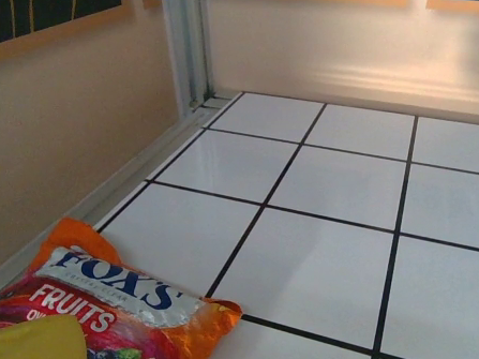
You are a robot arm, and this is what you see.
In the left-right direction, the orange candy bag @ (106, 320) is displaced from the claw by 8.3 centimetres to the left.
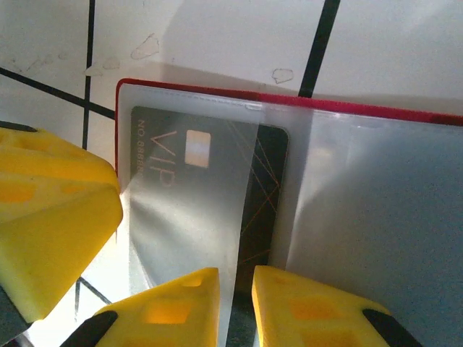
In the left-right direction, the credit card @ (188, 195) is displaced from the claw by 1.6 centimetres to the left.
